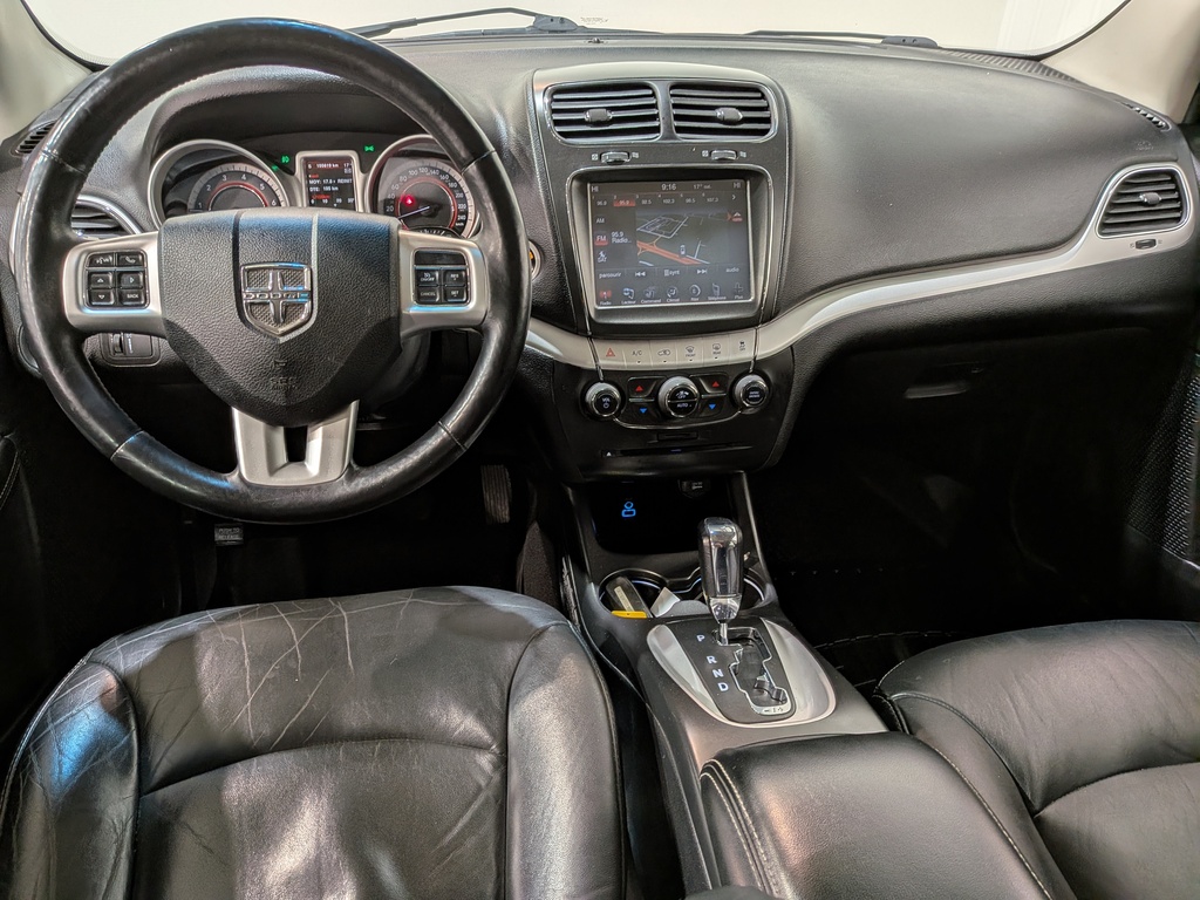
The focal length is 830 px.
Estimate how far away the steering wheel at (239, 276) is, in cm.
66.4
